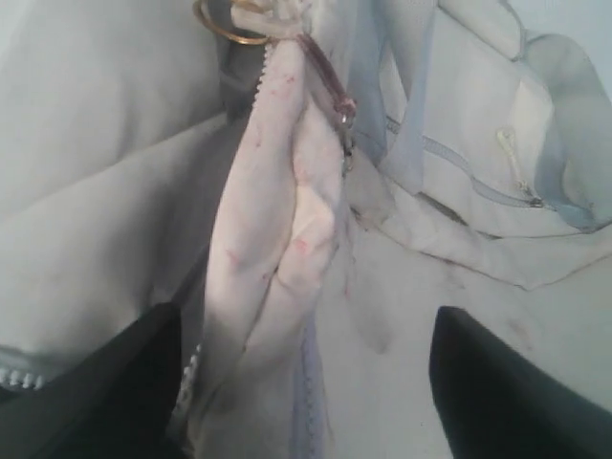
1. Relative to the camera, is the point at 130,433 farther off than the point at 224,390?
no
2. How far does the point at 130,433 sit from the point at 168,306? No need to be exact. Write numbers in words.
three centimetres
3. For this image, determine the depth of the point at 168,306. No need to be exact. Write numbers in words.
eleven centimetres
